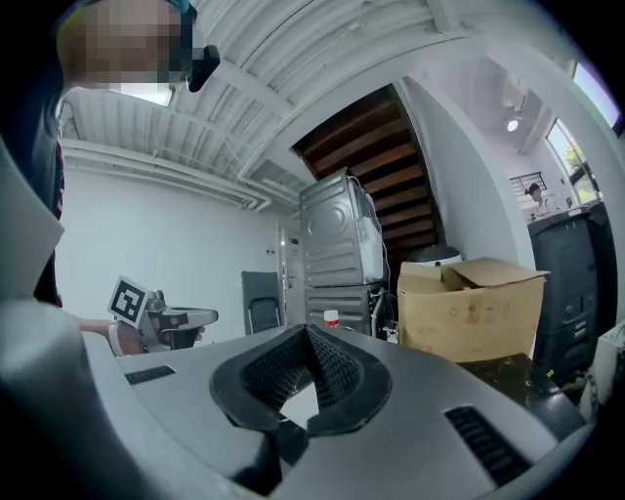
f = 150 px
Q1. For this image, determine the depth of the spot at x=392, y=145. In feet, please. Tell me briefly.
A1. Its depth is about 4.3ft.

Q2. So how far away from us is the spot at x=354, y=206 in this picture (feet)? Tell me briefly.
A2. That's 3.2ft.

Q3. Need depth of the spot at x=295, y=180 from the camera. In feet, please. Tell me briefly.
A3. Roughly 7.7ft.

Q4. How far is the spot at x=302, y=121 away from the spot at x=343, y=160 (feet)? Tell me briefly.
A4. About 2.1ft.

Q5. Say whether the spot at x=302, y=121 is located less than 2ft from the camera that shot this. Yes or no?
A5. No

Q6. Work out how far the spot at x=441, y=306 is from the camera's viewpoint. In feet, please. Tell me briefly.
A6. Around 1.2ft.

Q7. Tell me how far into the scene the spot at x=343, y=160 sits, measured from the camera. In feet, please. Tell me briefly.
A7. Its depth is about 5.1ft.

